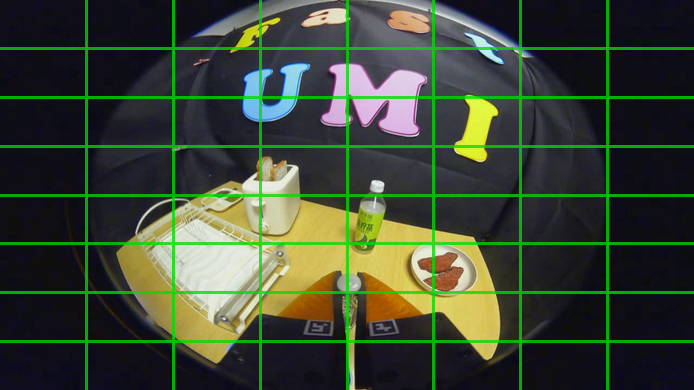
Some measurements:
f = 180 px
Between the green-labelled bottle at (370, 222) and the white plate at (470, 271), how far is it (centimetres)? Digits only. 32.8
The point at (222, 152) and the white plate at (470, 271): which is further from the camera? point at (222, 152)
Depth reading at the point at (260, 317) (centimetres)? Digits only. 6.2
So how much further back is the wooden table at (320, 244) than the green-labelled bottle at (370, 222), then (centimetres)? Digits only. 6.9
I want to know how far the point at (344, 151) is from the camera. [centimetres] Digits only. 61.8
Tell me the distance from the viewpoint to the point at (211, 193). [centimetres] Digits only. 59.1
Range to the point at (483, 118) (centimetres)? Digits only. 45.9
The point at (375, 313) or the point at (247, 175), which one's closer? point at (375, 313)
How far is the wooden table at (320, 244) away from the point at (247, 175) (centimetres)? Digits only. 56.8
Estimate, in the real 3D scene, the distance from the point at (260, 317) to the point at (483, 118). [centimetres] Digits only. 80.7
